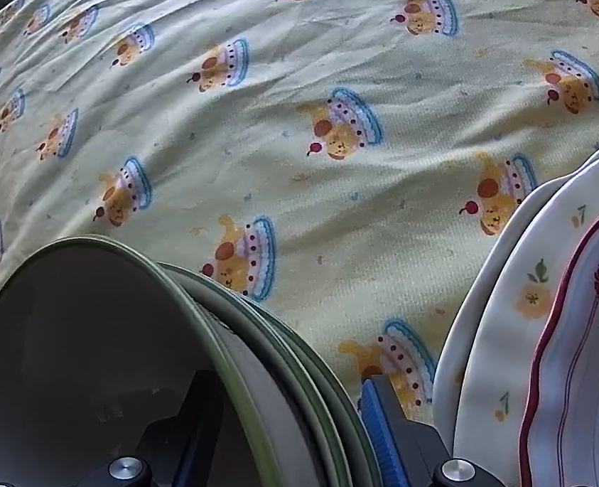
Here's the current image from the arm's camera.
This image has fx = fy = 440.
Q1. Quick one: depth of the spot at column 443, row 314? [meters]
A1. ~0.157 meters

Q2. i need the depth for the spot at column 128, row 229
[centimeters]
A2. ~21.1 centimeters

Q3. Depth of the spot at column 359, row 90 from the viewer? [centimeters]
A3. ~20.0 centimeters

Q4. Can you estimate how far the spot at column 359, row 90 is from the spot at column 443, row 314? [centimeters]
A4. ~11.2 centimeters

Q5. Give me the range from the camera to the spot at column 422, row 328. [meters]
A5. ~0.158 meters

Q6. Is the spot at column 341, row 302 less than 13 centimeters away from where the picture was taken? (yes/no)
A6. no

